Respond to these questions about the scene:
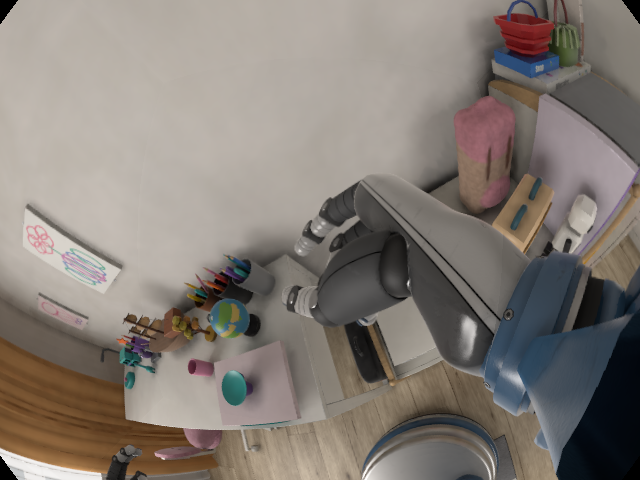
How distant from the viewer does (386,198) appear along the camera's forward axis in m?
0.12

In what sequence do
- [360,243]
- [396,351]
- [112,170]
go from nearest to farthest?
[360,243] < [112,170] < [396,351]

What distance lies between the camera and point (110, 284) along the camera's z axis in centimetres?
58.0

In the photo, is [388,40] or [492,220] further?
[492,220]

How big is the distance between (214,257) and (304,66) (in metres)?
0.57

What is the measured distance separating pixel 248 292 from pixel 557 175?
2.888 feet

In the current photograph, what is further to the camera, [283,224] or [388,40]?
[283,224]

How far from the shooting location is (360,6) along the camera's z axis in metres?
0.26

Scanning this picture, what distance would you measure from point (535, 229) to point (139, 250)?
3.038 feet

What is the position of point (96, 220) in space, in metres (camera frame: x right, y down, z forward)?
(-0.600, -0.052, 0.417)

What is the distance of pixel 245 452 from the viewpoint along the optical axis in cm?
105.0

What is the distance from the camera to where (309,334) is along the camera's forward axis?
57.0 cm

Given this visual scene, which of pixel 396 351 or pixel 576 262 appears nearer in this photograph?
pixel 576 262

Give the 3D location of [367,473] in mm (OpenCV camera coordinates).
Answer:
(183, 897, 556)

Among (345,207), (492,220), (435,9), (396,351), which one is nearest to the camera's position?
(345,207)

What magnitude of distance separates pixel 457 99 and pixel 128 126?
745mm

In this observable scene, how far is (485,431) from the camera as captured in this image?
0.54 metres

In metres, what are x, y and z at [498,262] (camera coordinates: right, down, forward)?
(0.061, 0.008, 0.063)

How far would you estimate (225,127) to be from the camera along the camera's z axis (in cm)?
38.9

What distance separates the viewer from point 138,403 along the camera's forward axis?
0.74m

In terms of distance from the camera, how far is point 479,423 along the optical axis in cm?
61.7

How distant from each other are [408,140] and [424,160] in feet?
0.32

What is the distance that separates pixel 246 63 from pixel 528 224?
541 millimetres
